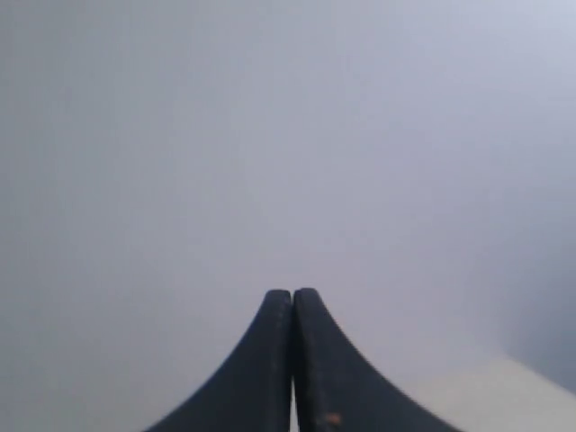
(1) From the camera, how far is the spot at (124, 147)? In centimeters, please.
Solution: 60.4
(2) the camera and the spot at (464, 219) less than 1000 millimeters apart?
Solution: Yes.
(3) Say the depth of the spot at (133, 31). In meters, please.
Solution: 0.582
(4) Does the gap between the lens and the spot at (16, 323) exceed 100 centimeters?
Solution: No.
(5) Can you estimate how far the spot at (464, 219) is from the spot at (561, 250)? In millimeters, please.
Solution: 177
